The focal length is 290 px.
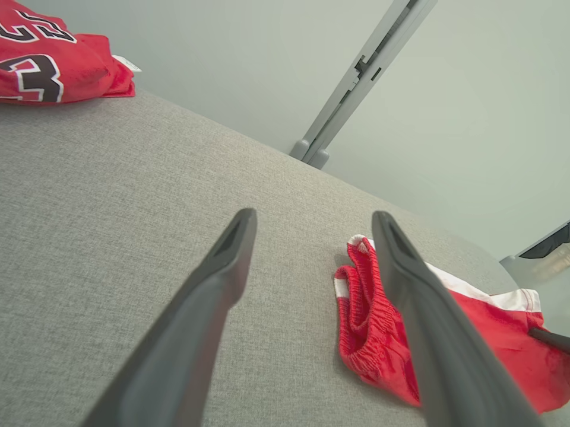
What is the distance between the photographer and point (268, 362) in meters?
0.210

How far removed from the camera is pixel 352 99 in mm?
748

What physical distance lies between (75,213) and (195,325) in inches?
7.75

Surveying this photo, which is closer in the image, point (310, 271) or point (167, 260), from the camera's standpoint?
point (167, 260)

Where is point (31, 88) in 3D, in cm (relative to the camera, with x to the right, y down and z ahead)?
(-19.4, -9.6, 22.2)

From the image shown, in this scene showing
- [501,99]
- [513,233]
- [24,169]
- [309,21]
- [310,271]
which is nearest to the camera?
[24,169]

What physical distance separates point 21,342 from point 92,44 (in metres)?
0.293

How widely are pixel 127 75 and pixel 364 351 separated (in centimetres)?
38.1

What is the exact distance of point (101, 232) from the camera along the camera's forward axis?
0.213 metres

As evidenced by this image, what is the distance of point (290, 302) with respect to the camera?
0.822 ft

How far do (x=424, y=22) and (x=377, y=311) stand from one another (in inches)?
27.44

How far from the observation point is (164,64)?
681mm

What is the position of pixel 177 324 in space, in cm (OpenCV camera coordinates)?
(-2.3, 2.4, 6.4)

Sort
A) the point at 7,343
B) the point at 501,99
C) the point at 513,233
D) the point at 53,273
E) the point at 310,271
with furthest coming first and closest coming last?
the point at 513,233
the point at 501,99
the point at 310,271
the point at 53,273
the point at 7,343

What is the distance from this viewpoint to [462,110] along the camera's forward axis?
75.6 cm

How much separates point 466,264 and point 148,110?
0.558 metres

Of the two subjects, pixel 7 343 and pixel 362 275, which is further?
pixel 362 275

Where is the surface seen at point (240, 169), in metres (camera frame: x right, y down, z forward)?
(-0.051, -0.053, 0.344)

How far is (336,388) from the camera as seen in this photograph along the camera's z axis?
221mm

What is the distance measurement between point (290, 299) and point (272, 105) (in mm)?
618

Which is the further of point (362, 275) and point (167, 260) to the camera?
point (362, 275)

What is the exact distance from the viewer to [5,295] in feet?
0.537

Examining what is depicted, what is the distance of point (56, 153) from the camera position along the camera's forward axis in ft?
0.776
